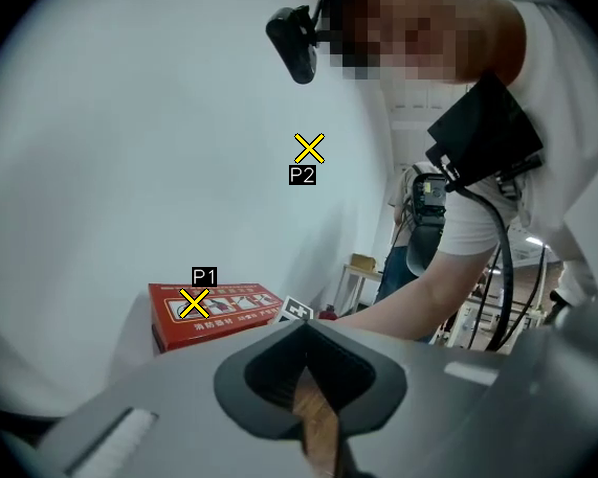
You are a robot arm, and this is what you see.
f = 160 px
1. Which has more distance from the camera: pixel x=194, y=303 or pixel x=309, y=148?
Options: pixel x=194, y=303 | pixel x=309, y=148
pixel x=309, y=148
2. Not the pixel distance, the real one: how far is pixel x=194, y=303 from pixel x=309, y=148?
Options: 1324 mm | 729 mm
729 mm
